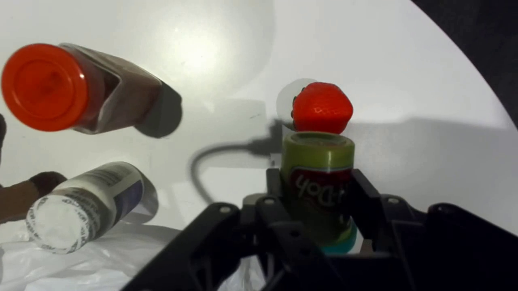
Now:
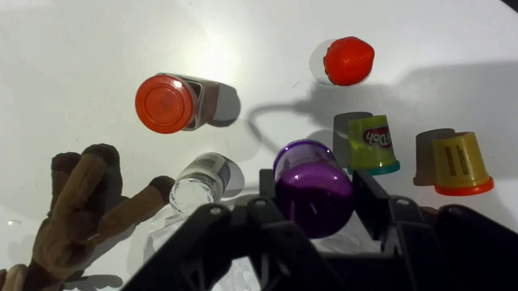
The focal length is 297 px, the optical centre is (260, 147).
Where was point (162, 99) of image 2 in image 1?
[44, 80]
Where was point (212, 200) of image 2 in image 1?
[86, 234]
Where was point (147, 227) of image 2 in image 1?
[14, 230]
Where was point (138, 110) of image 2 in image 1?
[4, 84]
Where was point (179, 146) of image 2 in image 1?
[88, 142]
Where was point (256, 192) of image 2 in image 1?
[169, 227]
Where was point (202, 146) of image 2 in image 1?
[115, 153]
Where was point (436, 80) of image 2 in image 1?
[410, 164]
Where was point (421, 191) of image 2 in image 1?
hidden
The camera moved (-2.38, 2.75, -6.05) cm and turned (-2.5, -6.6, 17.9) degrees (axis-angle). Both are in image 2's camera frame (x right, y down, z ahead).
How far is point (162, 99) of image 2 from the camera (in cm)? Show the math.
Match in image 1: (44, 80)
Lens distortion: small
Corrected for the turn = (44, 80) rotated by (2.5, 6.6, -17.9) degrees = (80, 132)
Shift in x = 80 - 162 = -82 px
Pixels from centre = 80 - 260 = -180 px
Depth = (focal length × move right - pixels from centre × move ahead) / shift = (297 × (-2.38) - (-180) × (-6.05)) / (-82) = (-706.86 - 1089) / (-82) = -1795.86 / (-82) = 21.9 cm
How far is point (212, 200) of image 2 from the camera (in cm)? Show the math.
Match in image 1: (86, 234)
Lens distortion: small
Corrected for the turn = (86, 234) rotated by (2.5, 6.6, -17.9) degrees = (161, 257)
Shift in y = 257 - 200 = 57 px
Pixels from centre = 257 - 147 = 110 px
Depth = (focal length × move down - pixels from centre × move ahead) / shift = (297 × 2.75 - 110 × (-6.05)) / 57 = (816.75 - (-665.5)) / 57 = 1482.25 / 57 = 26.0 cm
